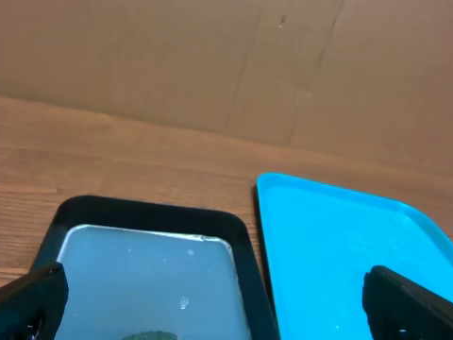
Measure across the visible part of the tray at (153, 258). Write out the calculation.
Real span ≈ 19.6 cm
Opposite edges: (32, 267), (257, 267)
Span in the image = 257 − 32 = 225 px
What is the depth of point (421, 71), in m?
0.629
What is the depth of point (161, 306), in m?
0.264
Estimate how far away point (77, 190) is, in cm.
37.6
